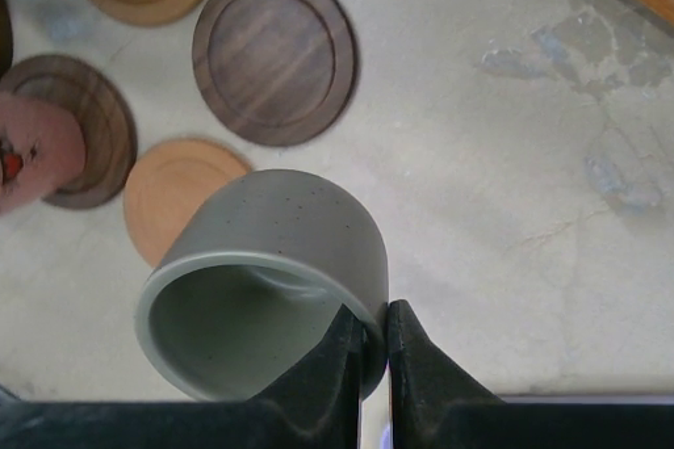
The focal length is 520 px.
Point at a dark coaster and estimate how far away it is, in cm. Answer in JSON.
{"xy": [273, 41], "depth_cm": 26.9}
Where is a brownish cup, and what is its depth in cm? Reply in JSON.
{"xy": [17, 146], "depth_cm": 23.8}
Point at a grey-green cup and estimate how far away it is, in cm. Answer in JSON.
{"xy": [283, 248], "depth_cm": 12.0}
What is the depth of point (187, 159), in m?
0.293
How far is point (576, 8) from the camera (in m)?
0.251
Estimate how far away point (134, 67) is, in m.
0.288
